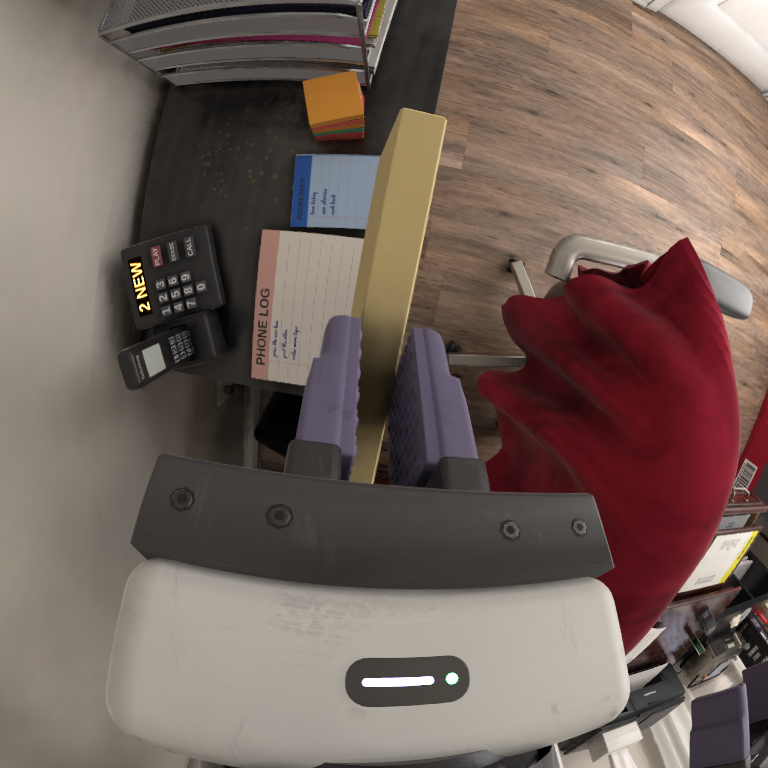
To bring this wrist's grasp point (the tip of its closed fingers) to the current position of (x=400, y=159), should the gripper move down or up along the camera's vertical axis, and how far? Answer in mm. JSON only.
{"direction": "up", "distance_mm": 66}

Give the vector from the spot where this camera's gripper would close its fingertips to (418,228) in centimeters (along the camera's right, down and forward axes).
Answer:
(1.4, -4.4, -1.6)

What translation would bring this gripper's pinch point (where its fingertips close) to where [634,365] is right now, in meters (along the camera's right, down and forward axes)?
(0.186, -0.007, 0.100)

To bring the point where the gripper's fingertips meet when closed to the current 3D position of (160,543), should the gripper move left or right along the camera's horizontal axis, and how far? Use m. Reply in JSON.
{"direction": "left", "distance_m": 0.034}

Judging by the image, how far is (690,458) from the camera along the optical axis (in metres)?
0.172

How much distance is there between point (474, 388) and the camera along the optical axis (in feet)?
4.254

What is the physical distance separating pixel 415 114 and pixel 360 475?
0.136 m

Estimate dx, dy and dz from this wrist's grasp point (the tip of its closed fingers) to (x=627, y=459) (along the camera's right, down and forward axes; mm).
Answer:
(174, 60, 89)

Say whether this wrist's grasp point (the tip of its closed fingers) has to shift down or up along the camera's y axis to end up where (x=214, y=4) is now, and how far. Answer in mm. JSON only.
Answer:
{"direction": "up", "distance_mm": 333}

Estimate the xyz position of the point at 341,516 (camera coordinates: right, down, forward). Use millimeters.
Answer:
(-7, 23, 62)

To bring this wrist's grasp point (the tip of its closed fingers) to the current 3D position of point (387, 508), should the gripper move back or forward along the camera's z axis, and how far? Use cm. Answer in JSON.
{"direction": "back", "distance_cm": 6.6}

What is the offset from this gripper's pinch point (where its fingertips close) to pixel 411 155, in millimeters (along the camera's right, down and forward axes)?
(12, -67, -26)

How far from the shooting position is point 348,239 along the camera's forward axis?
1.424 ft

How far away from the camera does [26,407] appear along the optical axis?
295 millimetres

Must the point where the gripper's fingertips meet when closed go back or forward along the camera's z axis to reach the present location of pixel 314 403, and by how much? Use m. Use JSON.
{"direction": "back", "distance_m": 0.044}

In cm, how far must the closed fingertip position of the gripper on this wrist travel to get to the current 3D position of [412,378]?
2.7

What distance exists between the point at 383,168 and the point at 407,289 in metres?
0.055

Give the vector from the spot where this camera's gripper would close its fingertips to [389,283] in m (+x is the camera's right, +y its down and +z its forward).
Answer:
(0.005, -0.027, -0.010)

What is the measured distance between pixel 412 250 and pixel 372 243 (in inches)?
0.59

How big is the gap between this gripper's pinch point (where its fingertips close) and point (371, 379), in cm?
0.6
